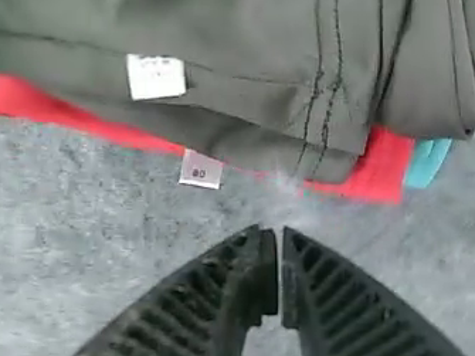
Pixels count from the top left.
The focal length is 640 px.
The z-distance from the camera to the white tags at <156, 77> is 0.19 m.
